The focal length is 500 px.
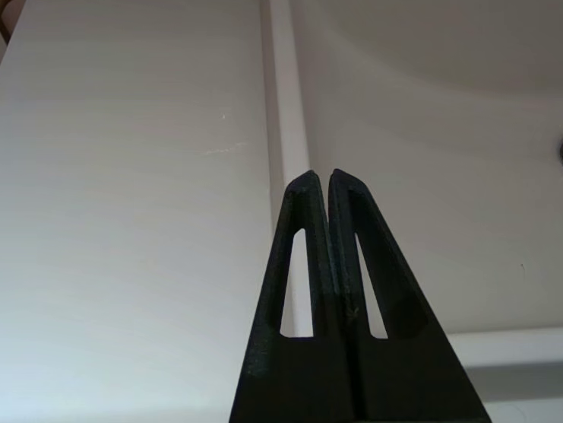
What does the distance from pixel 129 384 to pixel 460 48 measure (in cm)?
40.7

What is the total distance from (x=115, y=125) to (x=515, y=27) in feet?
1.211

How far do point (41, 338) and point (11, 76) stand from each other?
0.755ft

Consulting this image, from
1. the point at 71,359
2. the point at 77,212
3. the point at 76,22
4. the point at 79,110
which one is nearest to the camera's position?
the point at 71,359

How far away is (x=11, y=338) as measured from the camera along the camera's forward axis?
0.262 metres

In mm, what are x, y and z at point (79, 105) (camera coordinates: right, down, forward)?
(-155, -81, 374)

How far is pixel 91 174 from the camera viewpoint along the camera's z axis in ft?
1.094

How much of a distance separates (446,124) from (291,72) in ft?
0.669

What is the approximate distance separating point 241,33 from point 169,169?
0.566 ft

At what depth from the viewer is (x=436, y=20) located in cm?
44.7

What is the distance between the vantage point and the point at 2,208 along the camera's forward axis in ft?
1.018

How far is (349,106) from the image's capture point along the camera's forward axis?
0.436m

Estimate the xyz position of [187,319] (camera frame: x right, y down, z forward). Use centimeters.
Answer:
(-5.3, 6.0, 27.4)

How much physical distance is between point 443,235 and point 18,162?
31.8 centimetres

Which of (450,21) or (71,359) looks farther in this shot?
(450,21)

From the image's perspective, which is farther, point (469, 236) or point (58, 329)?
point (469, 236)

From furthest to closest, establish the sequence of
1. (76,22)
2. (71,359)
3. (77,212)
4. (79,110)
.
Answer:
(76,22) > (79,110) > (77,212) > (71,359)

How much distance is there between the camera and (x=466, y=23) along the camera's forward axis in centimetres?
45.0

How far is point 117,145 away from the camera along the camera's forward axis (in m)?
0.351

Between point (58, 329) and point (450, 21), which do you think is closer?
point (58, 329)

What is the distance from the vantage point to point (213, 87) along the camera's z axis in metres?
0.399

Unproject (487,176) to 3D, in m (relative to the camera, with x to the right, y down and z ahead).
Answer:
(0.181, -0.031, 0.434)

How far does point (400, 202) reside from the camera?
1.324 ft
